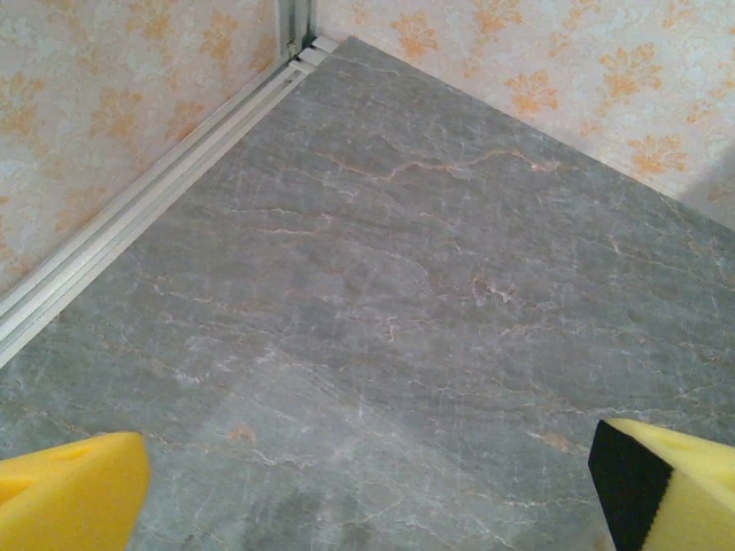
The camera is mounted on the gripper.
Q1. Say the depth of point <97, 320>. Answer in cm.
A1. 34.7

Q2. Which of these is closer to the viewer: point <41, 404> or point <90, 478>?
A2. point <90, 478>

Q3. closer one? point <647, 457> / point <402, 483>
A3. point <647, 457>

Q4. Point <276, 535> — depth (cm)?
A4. 29.7

